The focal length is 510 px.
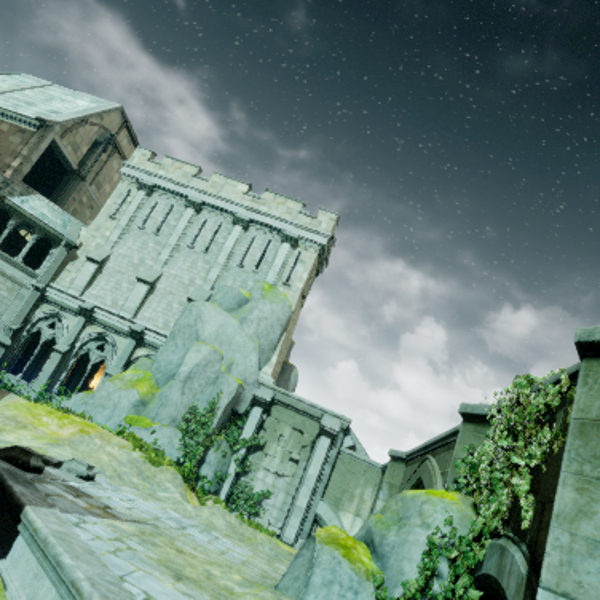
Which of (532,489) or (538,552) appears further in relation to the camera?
(532,489)

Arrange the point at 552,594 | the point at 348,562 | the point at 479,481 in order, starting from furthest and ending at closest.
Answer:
the point at 479,481, the point at 348,562, the point at 552,594

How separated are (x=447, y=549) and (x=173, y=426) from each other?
16.1 metres

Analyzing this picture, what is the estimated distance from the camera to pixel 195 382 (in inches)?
924

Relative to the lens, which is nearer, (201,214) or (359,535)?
(359,535)

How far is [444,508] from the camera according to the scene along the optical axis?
30.9 ft

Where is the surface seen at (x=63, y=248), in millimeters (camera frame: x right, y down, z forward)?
(-13759, -3077, 28207)

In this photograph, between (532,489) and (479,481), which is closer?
(532,489)

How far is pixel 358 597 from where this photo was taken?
29.3 feet

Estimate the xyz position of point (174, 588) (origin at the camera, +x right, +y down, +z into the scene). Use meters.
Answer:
(-1.77, 3.92, 7.21)

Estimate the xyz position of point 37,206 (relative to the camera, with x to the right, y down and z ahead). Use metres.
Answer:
(-15.34, -5.50, 28.14)

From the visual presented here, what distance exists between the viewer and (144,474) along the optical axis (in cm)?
1868

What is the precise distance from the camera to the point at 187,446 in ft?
74.0

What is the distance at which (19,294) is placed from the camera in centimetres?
2706

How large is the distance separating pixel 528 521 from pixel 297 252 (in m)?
22.6

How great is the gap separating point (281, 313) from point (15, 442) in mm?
14348

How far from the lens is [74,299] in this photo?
89.9 feet

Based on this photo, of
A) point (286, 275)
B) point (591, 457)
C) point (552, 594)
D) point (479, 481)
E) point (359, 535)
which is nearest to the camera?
point (552, 594)

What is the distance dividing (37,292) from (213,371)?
11636 millimetres

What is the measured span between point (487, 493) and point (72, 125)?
3180 cm

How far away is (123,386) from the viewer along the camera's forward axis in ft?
79.2

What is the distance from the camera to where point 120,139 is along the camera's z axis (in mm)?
36690

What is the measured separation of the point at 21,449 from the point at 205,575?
4.43 metres
